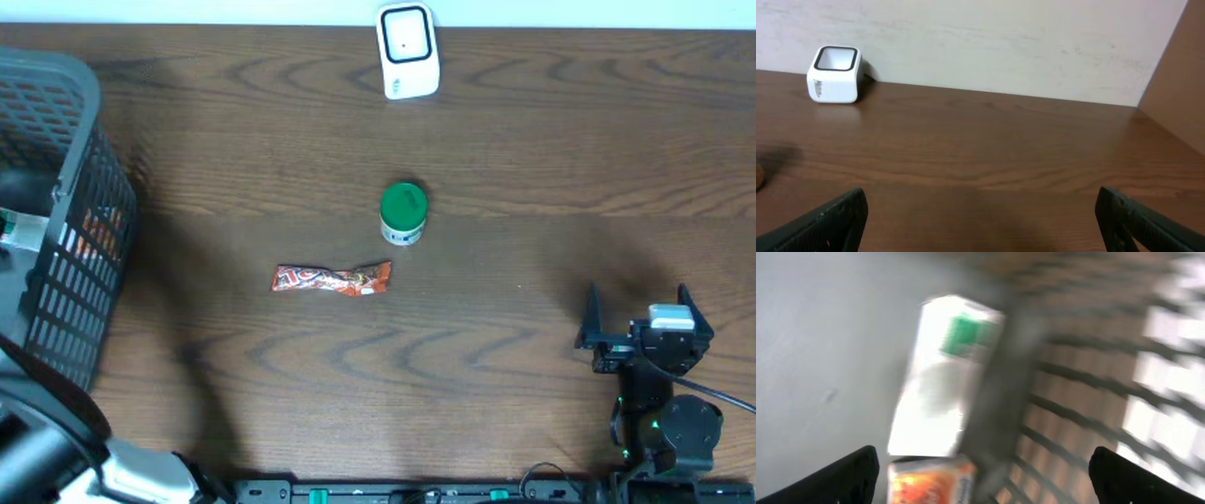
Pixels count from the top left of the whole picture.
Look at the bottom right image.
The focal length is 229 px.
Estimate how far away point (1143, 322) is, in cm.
15.5
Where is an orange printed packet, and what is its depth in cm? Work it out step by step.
Location: (931, 479)
Endpoints: (887, 479), (973, 479)
Apparent size = 973 - 887 = 86 px
True size ≈ 7.5 cm
Depth = focal length * true size / apparent size = 229 * 7.5 / 86 = 20.0 cm
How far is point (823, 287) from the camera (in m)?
0.145
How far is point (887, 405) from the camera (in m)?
0.183
